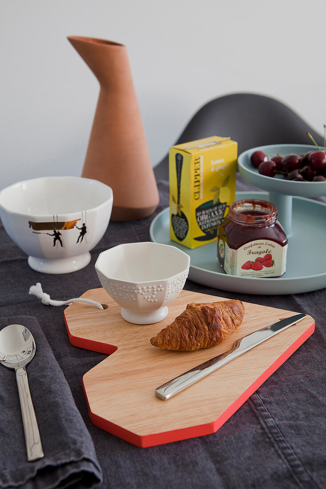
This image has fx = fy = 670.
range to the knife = 715 millimeters
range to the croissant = 730 millimeters
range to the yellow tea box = 951 millimeters
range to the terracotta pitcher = 1050 millimeters
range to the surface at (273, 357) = 721 millimeters
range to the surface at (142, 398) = 675 millimeters
